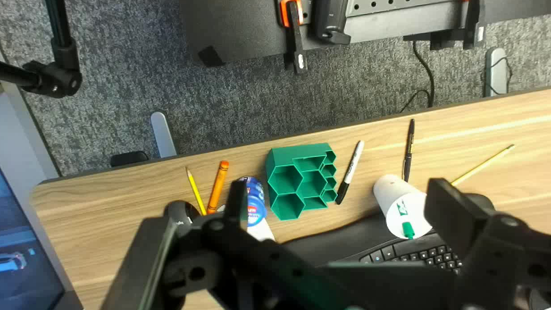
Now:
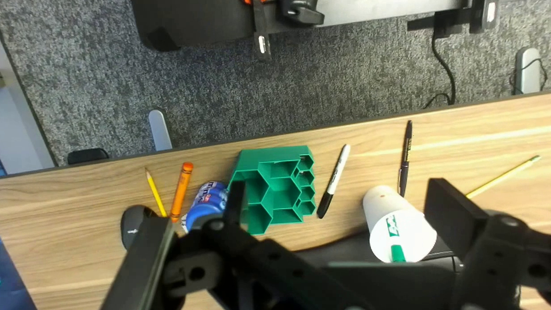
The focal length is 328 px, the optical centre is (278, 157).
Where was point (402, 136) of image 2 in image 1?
[406, 132]
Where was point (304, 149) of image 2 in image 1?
[326, 146]
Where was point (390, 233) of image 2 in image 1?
[401, 213]
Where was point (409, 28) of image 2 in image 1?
[406, 39]
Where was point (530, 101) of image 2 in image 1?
[507, 100]
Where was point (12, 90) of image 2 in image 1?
[11, 96]
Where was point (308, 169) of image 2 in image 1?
[331, 163]
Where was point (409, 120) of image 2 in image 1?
[412, 118]
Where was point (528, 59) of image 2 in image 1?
[496, 57]
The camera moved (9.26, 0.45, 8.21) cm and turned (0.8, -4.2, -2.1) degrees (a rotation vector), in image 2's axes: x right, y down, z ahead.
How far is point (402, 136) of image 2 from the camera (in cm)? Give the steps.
Match in image 1: (406, 132)
Lens distortion: small
With the camera's turn undone = (406, 132) rotated by (-0.8, 4.2, 2.1) degrees = (435, 141)
Disparity in x = 435 − 402 = 33 px
Pixels from centre = 435 − 278 = 157 px
Depth = (focal length × move right − pixels from centre × move ahead) / disparity = (328 × 9.26 − 157 × 8.21) / 33 = (3037.28 − 1288.97) / 33 = 1748.31 / 33 = 53.0 cm
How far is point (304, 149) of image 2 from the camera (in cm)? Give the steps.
Match in image 1: (326, 146)
Lens distortion: small
With the camera's turn undone = (326, 146) rotated by (-0.8, 4.2, 2.1) degrees = (351, 153)
Disparity in x = 351 − 304 = 47 px
Pixels from centre = 351 − 278 = 73 px
Depth = (focal length × move right − pixels from centre × move ahead) / disparity = (328 × 9.26 − 73 × 8.21) / 47 = (3037.28 − 599.33) / 47 = 2437.95 / 47 = 51.9 cm
